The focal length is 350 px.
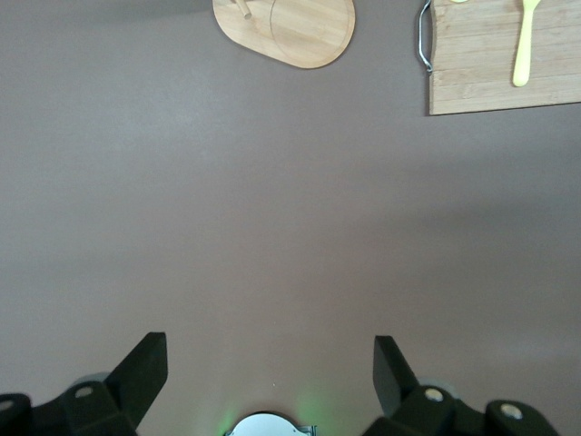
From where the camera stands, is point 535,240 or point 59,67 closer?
point 59,67

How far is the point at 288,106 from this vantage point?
0.571m

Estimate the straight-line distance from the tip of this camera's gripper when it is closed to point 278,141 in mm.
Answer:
464

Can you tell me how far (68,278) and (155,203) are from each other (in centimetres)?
23.1

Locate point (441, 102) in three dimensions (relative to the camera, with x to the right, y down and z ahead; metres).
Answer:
(0.232, -0.187, 0.547)

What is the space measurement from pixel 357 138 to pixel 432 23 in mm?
202

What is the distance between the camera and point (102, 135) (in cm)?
58.9

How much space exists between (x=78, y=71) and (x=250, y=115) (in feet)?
0.940

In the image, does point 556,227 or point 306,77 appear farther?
point 556,227

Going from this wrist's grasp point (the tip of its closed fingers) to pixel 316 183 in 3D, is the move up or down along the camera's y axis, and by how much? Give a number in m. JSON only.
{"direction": "up", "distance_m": 0.127}

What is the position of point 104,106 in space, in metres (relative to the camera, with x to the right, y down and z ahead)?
(-0.312, -0.191, 0.578)

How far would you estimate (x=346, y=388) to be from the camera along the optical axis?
69.6 centimetres

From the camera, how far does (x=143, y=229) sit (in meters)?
0.628

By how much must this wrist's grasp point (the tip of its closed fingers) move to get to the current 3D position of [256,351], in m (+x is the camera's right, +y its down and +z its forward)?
(-0.061, 0.190, 0.517)

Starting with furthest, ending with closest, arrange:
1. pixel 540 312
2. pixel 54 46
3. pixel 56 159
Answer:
1. pixel 540 312
2. pixel 56 159
3. pixel 54 46

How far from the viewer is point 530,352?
665mm

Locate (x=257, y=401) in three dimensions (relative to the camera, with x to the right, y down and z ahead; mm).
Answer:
(-73, 363, 709)

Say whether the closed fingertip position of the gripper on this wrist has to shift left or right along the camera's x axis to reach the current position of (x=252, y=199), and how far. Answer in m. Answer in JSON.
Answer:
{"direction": "left", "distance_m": 0.060}

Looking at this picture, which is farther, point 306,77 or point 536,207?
point 536,207

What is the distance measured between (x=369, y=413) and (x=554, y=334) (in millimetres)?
382

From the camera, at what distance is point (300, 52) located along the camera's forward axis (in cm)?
54.1

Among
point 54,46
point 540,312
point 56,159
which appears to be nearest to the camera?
point 54,46

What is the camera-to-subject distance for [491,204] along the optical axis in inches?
23.60

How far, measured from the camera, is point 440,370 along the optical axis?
2.229ft

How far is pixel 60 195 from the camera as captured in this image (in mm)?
616

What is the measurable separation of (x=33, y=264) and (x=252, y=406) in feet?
1.651

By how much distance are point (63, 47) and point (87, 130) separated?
13.0cm
